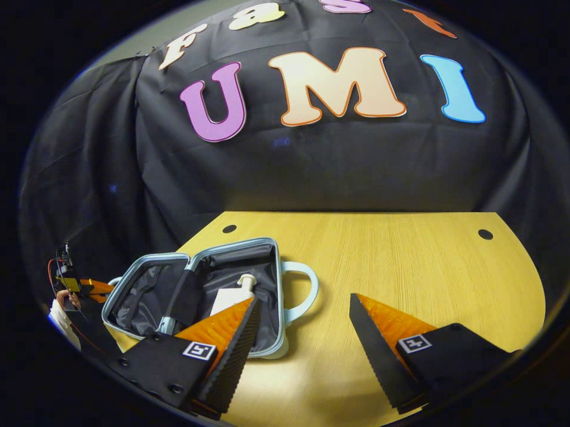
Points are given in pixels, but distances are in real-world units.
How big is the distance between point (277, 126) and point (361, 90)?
10.85 inches

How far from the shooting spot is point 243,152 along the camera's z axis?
0.591m

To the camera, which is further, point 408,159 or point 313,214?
point 313,214

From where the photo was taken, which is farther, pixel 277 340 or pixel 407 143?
pixel 407 143

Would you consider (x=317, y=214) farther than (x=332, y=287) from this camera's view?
Yes

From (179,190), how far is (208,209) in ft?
0.607

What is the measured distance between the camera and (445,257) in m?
0.334

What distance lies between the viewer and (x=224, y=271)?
1.536ft

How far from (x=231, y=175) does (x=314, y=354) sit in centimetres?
64.6

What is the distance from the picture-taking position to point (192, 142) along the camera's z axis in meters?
0.620

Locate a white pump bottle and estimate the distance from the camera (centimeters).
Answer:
(231, 296), 37.0 centimeters

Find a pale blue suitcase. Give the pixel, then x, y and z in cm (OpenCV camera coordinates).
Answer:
[229,247], at (-14.7, 9.9, 47.8)

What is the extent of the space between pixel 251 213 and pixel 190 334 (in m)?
0.710

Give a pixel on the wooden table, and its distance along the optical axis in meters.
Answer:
(396, 260), 0.384 meters

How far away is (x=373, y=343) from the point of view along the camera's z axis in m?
0.079

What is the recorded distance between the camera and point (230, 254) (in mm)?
472

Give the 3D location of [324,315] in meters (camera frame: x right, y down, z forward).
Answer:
(0.071, 0.221, 0.308)

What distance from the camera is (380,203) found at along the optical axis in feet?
1.817

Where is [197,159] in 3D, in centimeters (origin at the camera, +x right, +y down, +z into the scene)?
(-34.2, -23.8, 65.6)

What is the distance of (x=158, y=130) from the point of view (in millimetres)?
607
